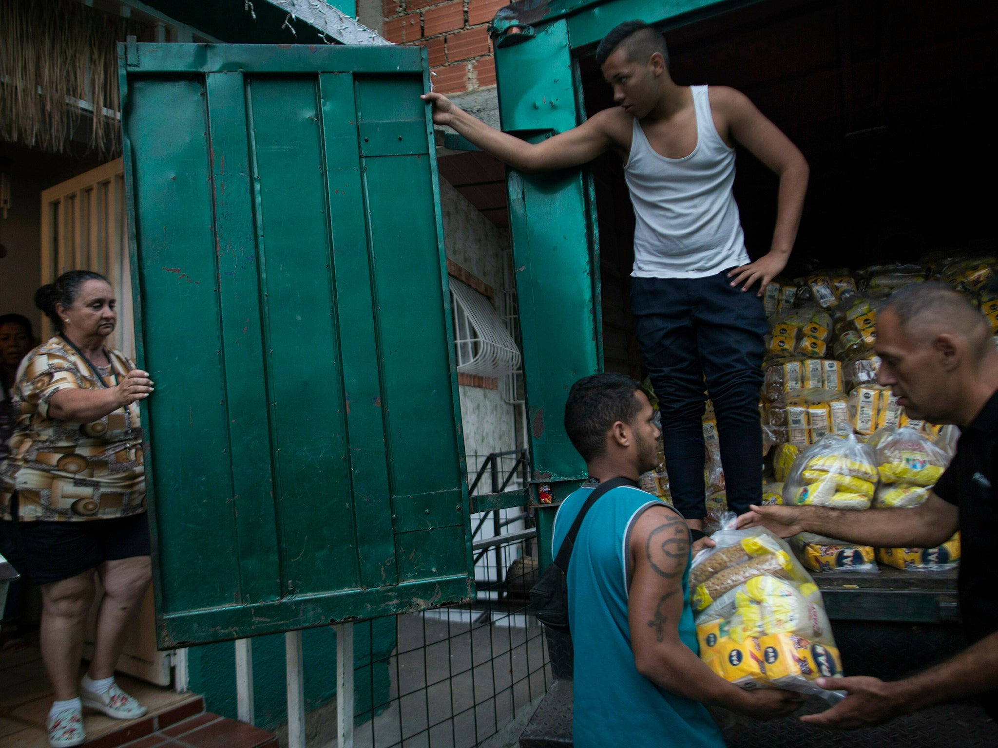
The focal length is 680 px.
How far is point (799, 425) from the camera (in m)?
3.379
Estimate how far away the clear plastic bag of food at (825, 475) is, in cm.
244.5
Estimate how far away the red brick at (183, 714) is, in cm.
336.5
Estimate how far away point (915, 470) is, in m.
2.430
